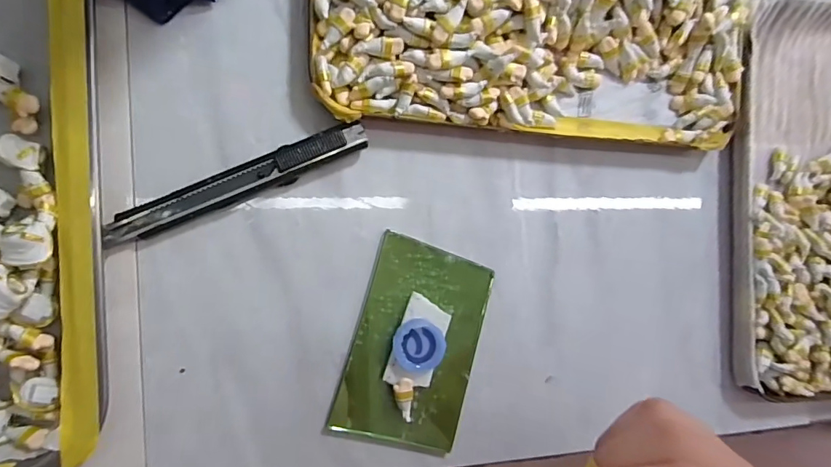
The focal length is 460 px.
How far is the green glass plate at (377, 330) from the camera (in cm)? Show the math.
Edges: (444, 250), (385, 442)
True size across the line of sight ≈ 10.5 cm
Size in pixels = sqrt((444 - 385)^2 + (442 - 250)^2) = 201 px
Depth = focal length * true size / size in pixels = 460 * 10.5 / 201 = 24.0 cm
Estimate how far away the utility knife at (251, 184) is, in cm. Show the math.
Edges: (102, 239), (364, 133)
True size across the line of sight ≈ 13.7 cm
Size in pixels = sqrt((364 - 102)^2 + (239 - 133)^2) = 283 px
Depth = focal length * true size / size in pixels = 460 * 13.7 / 283 = 22.3 cm
